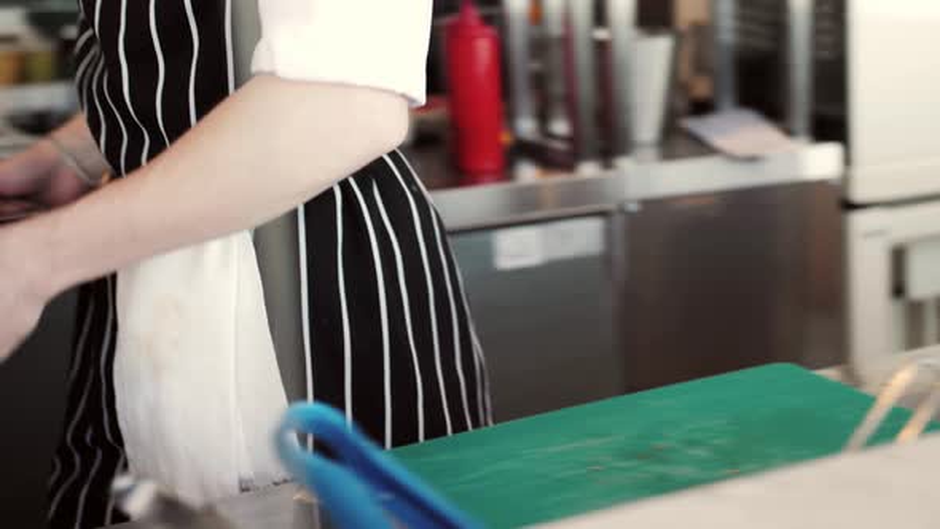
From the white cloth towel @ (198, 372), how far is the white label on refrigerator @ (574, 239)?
1.31 metres
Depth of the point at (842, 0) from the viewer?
3.74 metres
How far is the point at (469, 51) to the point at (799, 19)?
0.67 metres
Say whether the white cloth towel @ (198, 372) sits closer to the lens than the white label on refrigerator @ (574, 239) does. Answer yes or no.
Yes
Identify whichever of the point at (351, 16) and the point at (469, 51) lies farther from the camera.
The point at (469, 51)
